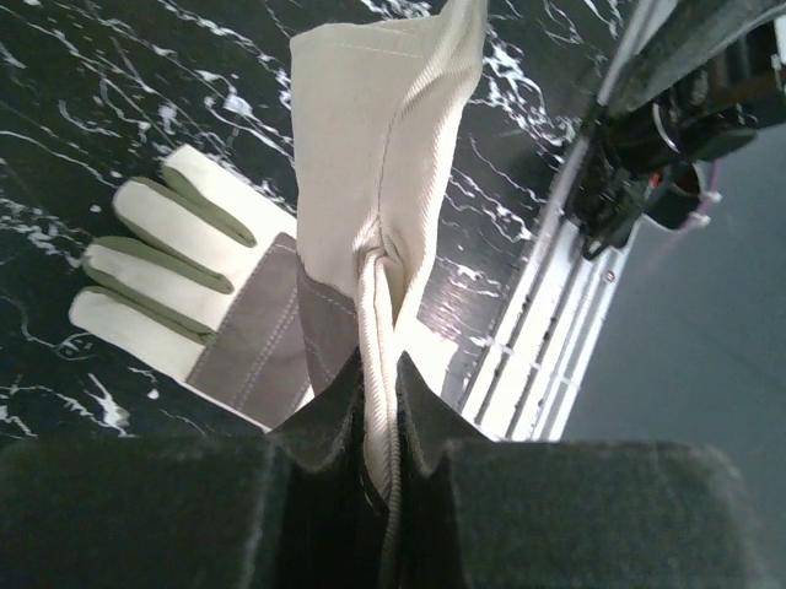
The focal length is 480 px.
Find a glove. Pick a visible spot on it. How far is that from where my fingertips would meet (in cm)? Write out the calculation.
Where the fingertips would meet: pixel (381, 359), depth ≈ 14.9 cm
Glove: pixel (194, 297), depth ≈ 31.4 cm
Forward = object depth - fingertip depth = 31.4 - 14.9 = 16.5 cm
Right of the fingertips ≈ -12.3 cm
Down from the fingertips ≈ -2.0 cm
Straight-line distance = √(forward² + right² + down²) = √(16.5² + (-12.3)² + (-2.0)²) = 20.7 cm
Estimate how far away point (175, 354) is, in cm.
30.6
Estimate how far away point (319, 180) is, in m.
0.16
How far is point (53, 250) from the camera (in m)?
0.30
